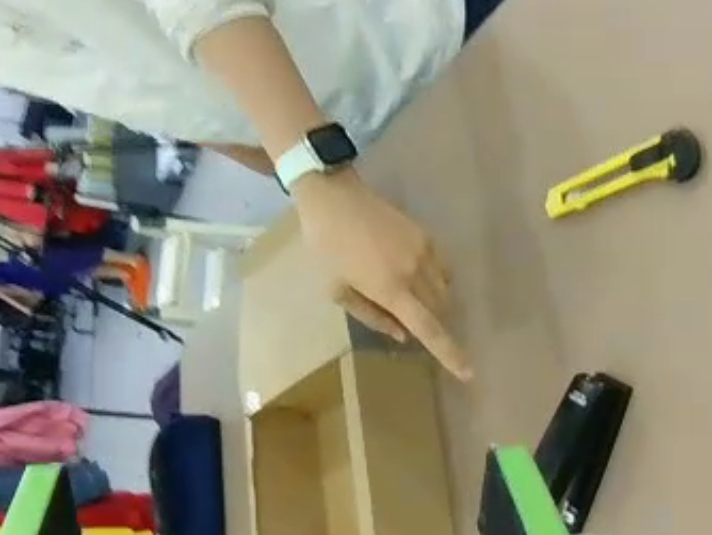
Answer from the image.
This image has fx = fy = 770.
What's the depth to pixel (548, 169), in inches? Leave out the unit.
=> 24.2
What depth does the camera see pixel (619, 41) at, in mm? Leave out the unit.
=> 555
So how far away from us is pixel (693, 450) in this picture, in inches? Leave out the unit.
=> 18.3
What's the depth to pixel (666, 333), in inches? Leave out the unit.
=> 19.7
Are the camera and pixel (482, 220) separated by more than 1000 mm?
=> no
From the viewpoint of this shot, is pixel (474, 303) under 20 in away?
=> no
